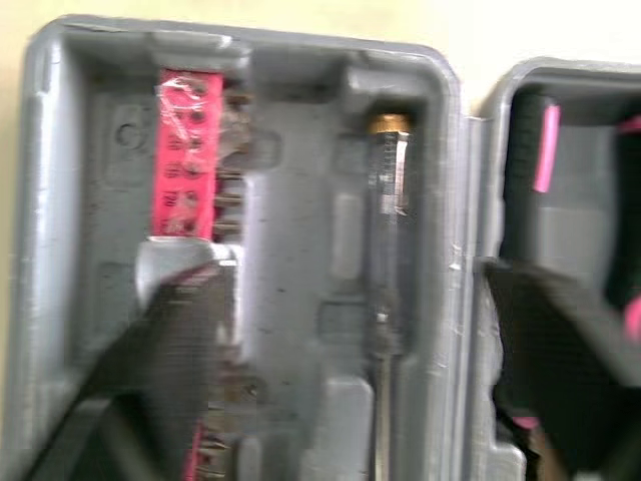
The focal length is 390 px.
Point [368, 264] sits 4.6 inches from the camera.
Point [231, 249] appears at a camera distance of 4.4 inches.
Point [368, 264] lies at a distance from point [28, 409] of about 4.0 inches.
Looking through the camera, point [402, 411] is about 4.5 inches away.
